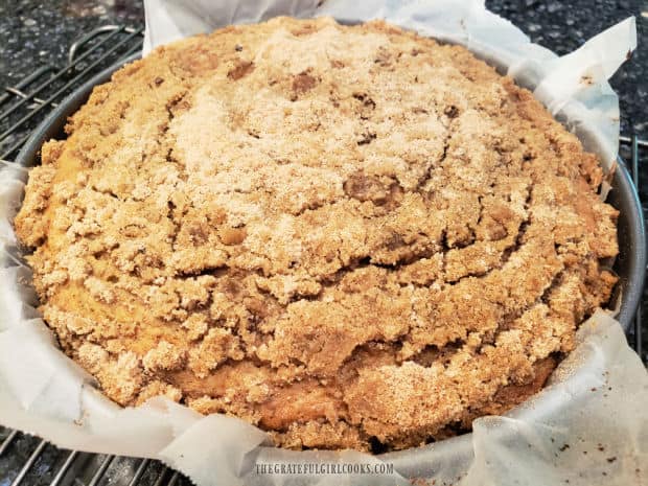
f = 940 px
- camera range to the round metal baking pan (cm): 37.6
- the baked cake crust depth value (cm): 32.9
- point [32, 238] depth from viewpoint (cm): 35.3
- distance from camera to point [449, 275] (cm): 32.7
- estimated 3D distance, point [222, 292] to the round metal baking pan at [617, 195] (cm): 16.6
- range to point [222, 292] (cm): 32.1
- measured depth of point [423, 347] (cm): 31.5
